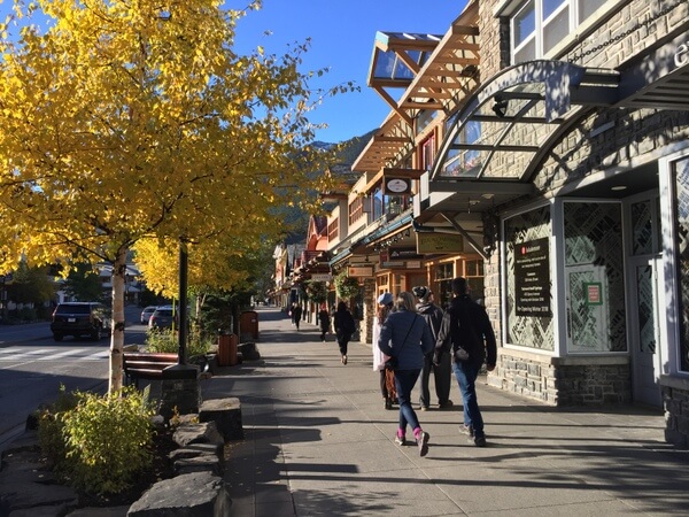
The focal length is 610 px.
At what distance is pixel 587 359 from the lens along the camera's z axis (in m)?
8.53

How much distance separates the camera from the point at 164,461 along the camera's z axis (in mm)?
5750

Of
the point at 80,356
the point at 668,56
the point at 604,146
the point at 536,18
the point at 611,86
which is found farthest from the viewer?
the point at 80,356

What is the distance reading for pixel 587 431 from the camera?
7066 mm

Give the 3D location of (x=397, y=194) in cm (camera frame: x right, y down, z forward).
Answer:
(129, -154, 1484)

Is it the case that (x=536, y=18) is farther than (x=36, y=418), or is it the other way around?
(x=536, y=18)

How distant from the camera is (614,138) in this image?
7402 millimetres

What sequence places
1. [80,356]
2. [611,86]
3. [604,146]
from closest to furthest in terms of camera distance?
[611,86], [604,146], [80,356]

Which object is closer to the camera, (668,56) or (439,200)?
(668,56)

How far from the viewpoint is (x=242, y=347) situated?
57.4 ft

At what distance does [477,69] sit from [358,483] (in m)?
10.5

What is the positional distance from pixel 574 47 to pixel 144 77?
557cm

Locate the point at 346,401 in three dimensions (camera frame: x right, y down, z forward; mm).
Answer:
(28, 2289, 9836)

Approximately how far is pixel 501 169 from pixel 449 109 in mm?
4841

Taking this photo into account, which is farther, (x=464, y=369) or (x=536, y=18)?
(x=536, y=18)

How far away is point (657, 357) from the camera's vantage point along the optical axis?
26.3 ft

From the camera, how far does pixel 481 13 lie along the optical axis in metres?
11.5

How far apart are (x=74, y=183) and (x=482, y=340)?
14.7 ft

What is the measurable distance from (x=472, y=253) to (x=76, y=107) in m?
10.0

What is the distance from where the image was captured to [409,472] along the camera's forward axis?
564 centimetres

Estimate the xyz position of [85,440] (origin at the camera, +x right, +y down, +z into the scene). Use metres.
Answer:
(-2.09, 1.47, 4.96)

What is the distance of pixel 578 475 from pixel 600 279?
400 centimetres

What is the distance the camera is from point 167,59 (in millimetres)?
6348
